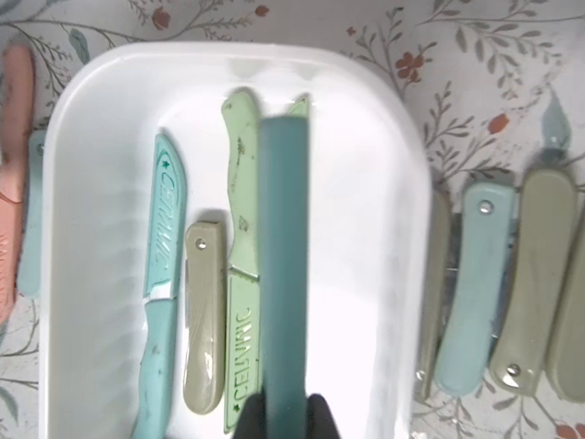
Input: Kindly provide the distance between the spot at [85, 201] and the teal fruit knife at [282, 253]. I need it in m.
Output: approx. 0.170 metres
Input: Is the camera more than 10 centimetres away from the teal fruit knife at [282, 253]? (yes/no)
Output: no
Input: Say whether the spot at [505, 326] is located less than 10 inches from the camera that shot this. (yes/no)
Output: yes
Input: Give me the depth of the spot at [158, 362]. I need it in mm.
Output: approx. 268 millimetres
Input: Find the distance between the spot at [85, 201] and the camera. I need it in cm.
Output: approx. 22.3 centimetres
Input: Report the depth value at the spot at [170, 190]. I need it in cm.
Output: approx. 25.4 centimetres
